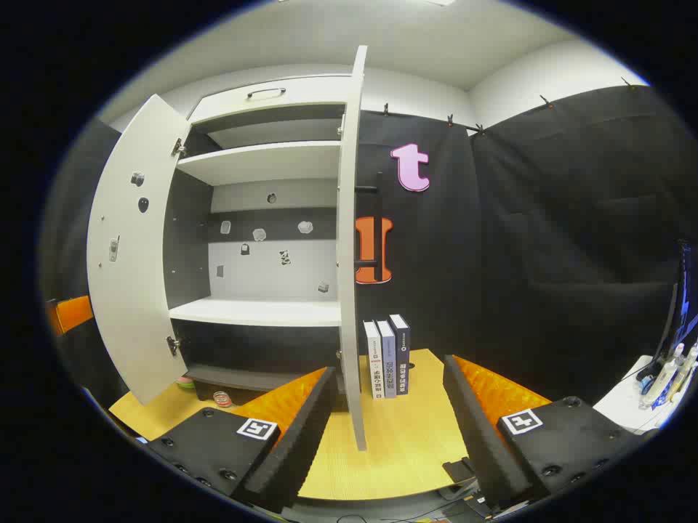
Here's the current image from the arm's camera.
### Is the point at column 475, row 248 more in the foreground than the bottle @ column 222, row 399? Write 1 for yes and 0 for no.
0

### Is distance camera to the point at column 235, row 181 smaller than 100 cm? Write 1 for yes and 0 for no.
1

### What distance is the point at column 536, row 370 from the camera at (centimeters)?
The point at column 536, row 370 sits about 68.8 cm away.

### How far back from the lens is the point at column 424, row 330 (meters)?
The depth is 1.060 m.

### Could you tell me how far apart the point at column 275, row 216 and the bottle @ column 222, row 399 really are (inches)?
Close to 27.0 in.

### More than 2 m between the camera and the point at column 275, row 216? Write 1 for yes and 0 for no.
0

